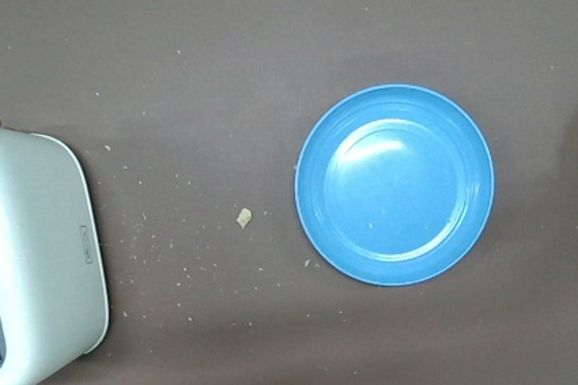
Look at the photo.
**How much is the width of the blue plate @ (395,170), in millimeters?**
198 millimeters

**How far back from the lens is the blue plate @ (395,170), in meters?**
0.538 meters

